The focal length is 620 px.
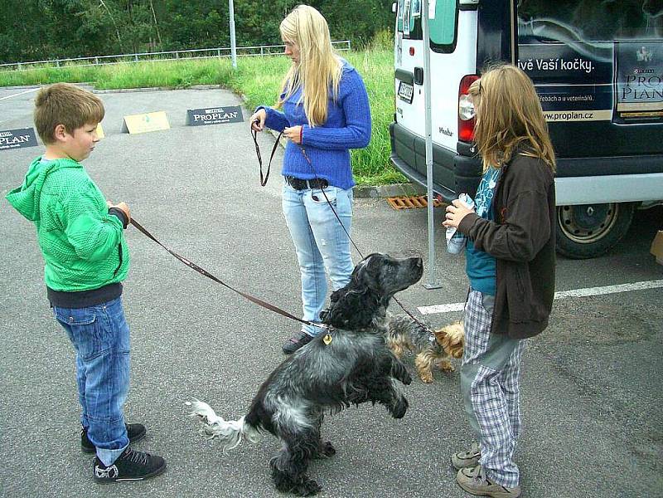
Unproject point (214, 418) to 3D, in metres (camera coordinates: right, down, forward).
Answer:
(-0.56, 0.81, 2.96)

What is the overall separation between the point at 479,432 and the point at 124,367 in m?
1.71

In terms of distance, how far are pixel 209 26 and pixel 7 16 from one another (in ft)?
60.9

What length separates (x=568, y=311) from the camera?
4.72 m

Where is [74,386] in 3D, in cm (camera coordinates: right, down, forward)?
(-163, 87, 391)

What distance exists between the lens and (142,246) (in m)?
6.51

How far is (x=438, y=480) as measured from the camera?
3.03 m

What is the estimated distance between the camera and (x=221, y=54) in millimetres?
47781

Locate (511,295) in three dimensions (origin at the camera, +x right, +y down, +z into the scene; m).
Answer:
(0.74, 0.19, 2.54)

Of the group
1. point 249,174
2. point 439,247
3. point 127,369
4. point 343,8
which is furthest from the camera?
point 343,8

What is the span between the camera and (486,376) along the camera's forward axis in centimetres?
277

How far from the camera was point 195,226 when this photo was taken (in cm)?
709

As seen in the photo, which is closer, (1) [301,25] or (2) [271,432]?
(2) [271,432]

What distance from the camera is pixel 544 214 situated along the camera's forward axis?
244 centimetres

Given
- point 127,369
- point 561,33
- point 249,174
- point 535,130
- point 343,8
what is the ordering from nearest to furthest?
point 535,130
point 127,369
point 561,33
point 249,174
point 343,8

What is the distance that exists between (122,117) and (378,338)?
575 inches

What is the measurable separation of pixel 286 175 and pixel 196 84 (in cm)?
2140

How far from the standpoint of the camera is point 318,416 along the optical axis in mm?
2977

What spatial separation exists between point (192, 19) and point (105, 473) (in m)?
58.5

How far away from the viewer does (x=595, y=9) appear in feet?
16.4

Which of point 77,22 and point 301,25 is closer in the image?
point 301,25

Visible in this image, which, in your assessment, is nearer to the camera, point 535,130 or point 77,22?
point 535,130

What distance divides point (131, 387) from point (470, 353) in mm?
2201
